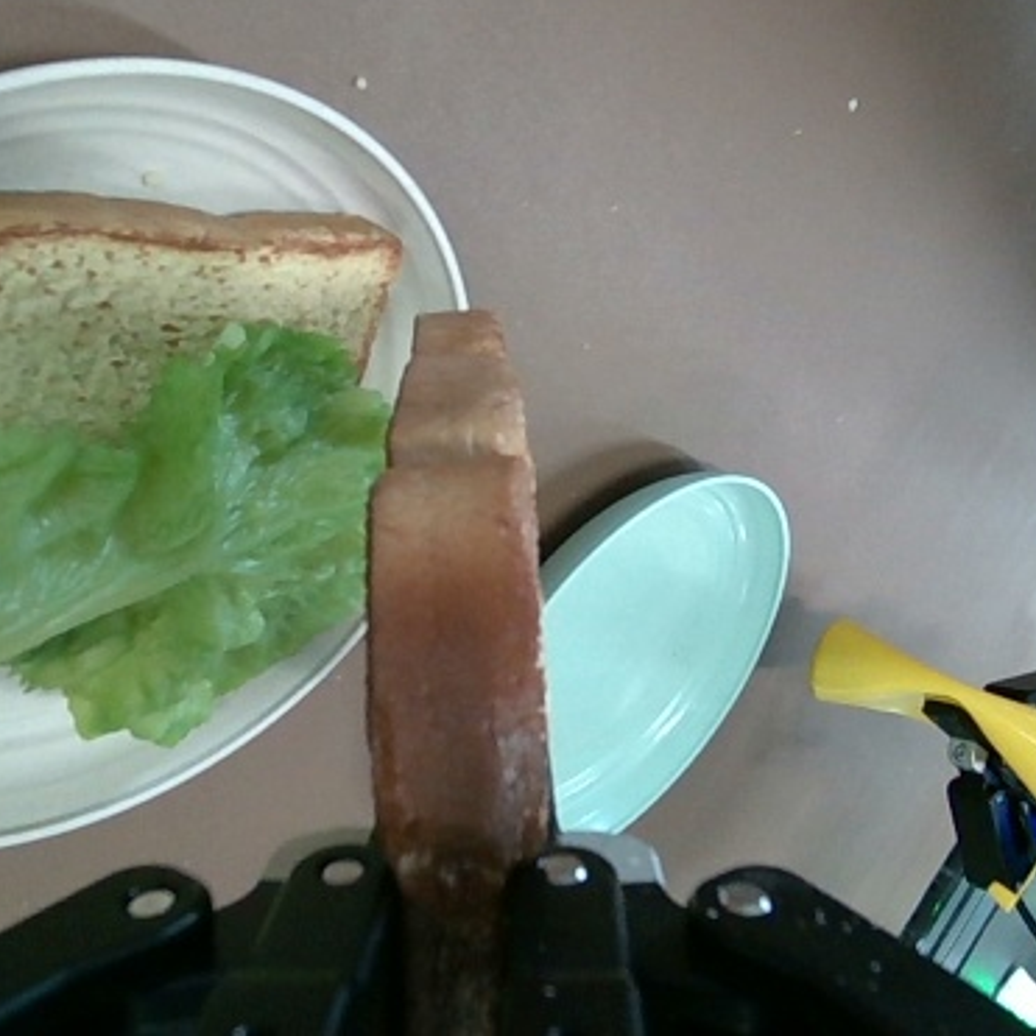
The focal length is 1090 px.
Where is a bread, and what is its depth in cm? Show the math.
Location: (459, 699)
Opposite edges: (369, 678), (539, 668)
Apparent size = √((539 − 369)² + (678 − 668)²) = 170 px
Actual size ≈ 1.8 cm
Depth = focal length × actual size ÷ apparent size = 1090 × 1.8 ÷ 170 = 11.5 cm
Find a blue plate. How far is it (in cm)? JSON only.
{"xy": [663, 590], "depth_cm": 48.8}
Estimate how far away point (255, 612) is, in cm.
26.7
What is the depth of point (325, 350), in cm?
27.1
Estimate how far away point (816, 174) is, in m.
0.442
